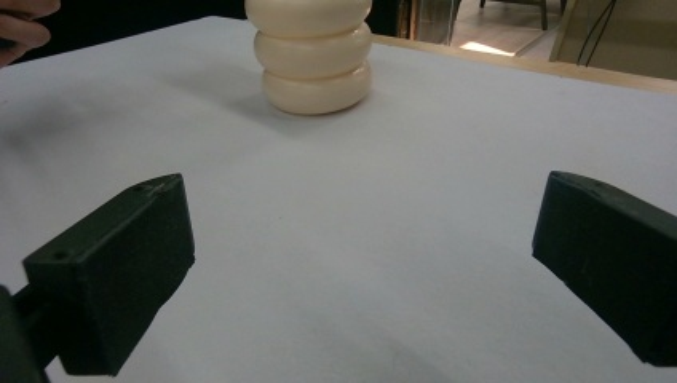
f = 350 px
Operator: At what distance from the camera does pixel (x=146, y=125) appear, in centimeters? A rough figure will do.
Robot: 31 cm
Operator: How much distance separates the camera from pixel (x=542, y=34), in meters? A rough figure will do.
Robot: 2.71 m
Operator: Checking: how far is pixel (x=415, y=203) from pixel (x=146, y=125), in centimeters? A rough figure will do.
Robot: 25 cm
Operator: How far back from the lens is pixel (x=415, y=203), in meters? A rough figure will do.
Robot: 0.21 m
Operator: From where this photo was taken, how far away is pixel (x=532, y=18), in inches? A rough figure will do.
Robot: 121 in
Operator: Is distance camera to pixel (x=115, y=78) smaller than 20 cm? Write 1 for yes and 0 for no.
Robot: 0
